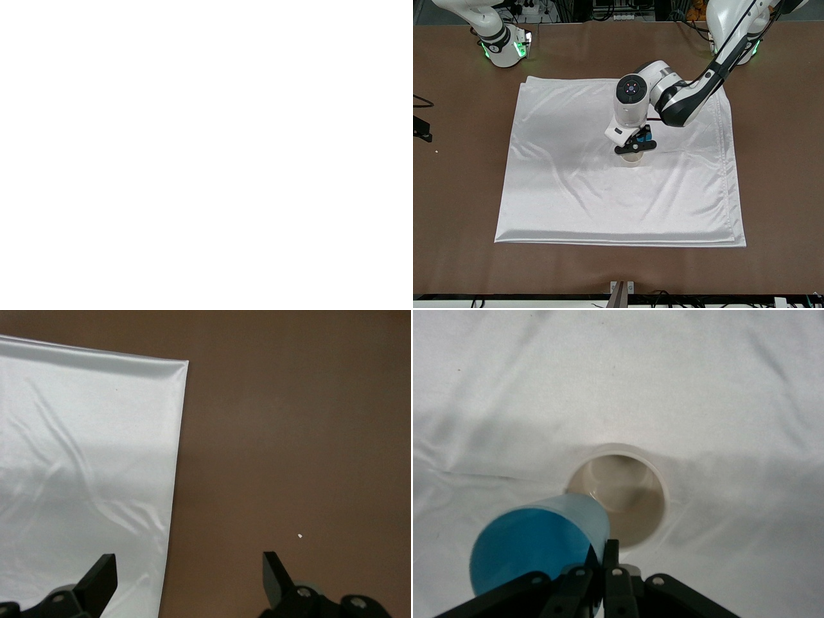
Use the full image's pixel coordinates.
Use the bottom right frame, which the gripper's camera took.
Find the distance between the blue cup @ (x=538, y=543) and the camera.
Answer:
About 0.194 metres.
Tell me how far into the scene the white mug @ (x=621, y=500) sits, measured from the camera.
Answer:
0.303 metres or so.
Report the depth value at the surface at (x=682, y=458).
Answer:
That's 0.291 metres.
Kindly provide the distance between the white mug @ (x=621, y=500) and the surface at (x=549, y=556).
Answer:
It's about 0.124 metres.
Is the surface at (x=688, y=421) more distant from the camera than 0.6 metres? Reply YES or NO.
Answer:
NO
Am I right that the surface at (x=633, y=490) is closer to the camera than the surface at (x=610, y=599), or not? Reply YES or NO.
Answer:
NO
